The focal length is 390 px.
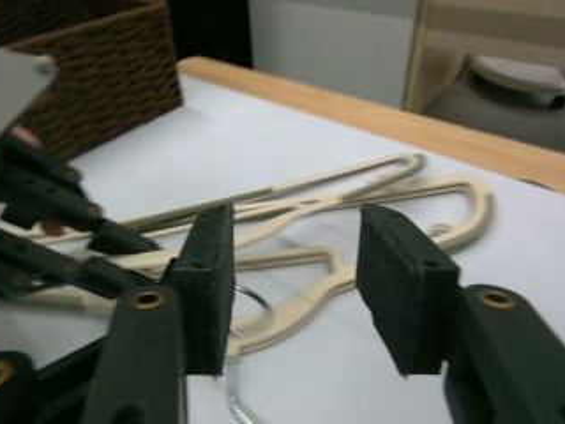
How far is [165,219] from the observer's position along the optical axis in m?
0.313

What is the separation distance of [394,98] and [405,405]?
1443mm

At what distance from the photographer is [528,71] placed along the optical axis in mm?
1597

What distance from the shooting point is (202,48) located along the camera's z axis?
148.8cm

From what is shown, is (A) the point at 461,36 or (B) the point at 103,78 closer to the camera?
(B) the point at 103,78

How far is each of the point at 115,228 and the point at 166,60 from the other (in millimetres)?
293

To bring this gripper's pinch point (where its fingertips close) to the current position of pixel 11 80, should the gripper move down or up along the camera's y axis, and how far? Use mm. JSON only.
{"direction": "up", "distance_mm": 58}

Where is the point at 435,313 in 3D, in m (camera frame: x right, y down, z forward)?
(0.029, 0.019, 0.075)

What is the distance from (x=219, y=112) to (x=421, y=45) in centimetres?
114.9

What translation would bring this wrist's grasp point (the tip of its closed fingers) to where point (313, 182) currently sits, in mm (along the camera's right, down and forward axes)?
(24, -32, 234)

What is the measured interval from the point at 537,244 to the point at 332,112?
275 millimetres

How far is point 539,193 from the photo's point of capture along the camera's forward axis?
0.318 metres

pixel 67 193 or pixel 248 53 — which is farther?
pixel 248 53

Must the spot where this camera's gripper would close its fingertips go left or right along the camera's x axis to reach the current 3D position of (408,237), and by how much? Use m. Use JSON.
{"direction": "right", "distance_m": 0.024}

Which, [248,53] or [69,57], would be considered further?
[248,53]

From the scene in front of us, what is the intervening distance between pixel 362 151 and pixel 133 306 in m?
0.336

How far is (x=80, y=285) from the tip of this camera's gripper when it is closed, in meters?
0.134

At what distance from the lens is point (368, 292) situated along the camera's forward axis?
3.89 inches

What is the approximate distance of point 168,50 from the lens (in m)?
0.429

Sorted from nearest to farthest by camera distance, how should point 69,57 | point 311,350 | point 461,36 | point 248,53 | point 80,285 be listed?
1. point 80,285
2. point 311,350
3. point 69,57
4. point 461,36
5. point 248,53

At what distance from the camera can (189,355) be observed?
75mm

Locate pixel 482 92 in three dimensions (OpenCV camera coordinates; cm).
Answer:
(87.4, -52.1, 171.2)

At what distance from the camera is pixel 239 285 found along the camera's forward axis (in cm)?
26.7

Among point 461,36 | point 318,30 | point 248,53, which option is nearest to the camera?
point 461,36

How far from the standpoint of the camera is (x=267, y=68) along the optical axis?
1788 mm

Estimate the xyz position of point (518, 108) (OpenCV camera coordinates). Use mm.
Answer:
(957, -420, 1598)

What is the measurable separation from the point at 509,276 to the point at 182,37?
4.783ft
